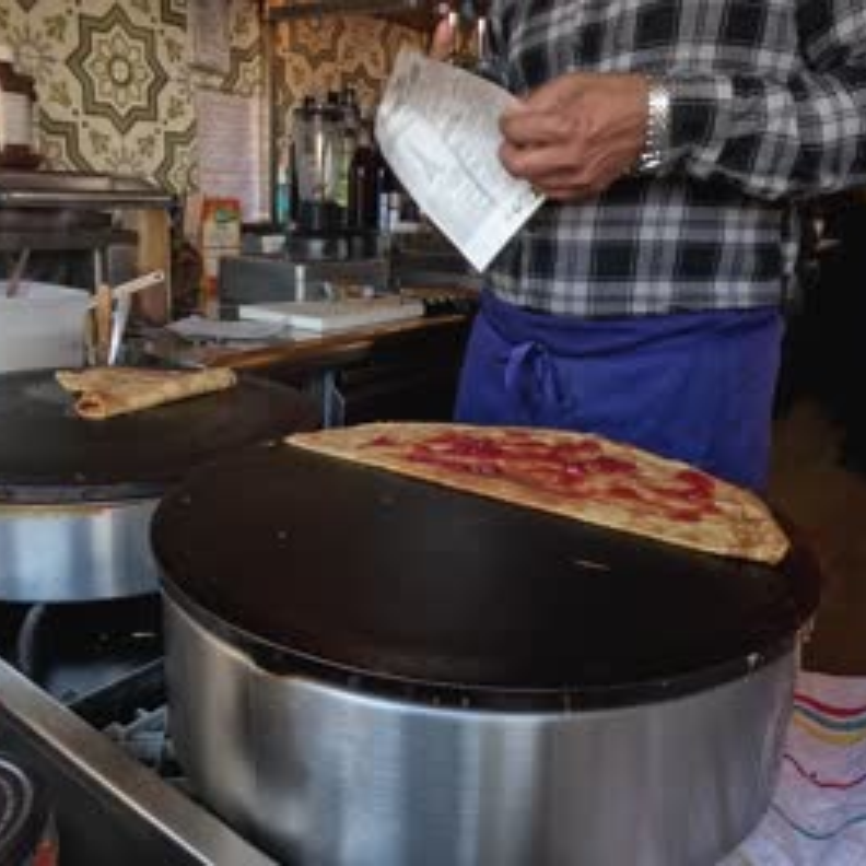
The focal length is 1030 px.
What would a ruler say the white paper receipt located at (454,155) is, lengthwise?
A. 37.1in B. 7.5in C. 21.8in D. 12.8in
B
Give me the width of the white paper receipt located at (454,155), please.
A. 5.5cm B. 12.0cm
B
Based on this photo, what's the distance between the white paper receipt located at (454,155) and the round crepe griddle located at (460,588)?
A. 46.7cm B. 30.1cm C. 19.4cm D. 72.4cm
A
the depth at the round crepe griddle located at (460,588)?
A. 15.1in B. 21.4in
B
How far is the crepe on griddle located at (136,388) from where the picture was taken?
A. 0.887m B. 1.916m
A
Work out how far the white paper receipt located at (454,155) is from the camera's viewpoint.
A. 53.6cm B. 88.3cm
B
